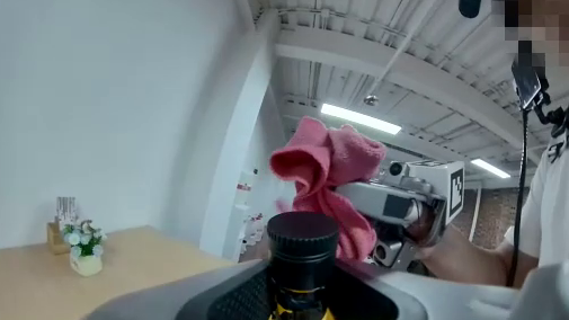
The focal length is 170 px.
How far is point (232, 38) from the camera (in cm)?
126.4
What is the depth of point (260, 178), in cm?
353.6
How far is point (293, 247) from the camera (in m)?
0.079
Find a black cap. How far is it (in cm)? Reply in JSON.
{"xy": [303, 238], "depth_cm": 7.9}
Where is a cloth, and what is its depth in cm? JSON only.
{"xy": [320, 145], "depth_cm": 14.4}
